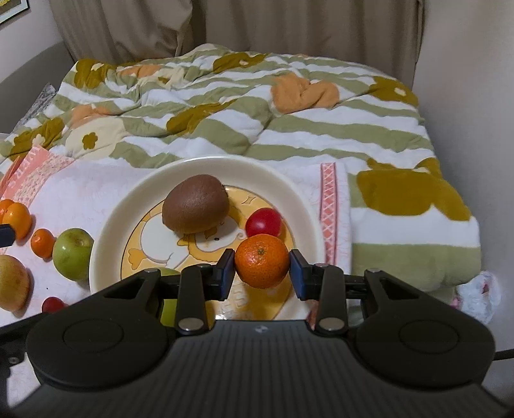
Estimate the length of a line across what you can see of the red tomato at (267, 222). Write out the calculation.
Real size ≈ 3.0 cm
Opposite edges: (246, 222), (281, 222)
Apparent size = 281 − 246 = 35 px
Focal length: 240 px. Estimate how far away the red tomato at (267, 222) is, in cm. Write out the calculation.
Depth = focal length × real size ÷ apparent size = 240 × 3.0 ÷ 35 = 20.6 cm
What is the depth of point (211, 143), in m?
0.538
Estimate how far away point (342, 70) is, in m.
0.840
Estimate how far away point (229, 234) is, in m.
0.215
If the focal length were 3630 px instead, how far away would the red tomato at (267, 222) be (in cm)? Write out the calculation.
Depth = focal length × real size ÷ apparent size = 3630 × 3.0 ÷ 35 = 311.1 cm
